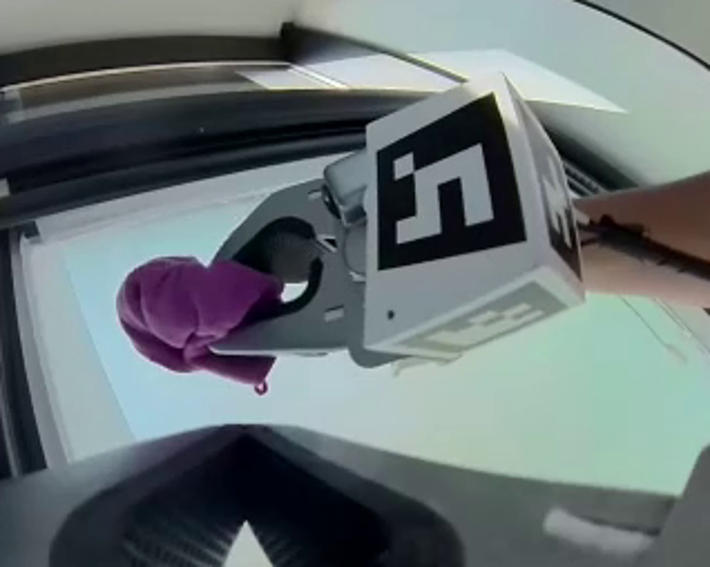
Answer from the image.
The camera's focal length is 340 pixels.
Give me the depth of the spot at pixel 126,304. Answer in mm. 166 mm
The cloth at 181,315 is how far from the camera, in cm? 16.9 cm
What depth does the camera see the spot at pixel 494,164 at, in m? 0.098 m
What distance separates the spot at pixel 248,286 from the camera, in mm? 182 mm
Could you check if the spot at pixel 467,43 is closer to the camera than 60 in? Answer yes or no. yes
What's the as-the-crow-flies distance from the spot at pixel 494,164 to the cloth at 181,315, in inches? 6.4 in
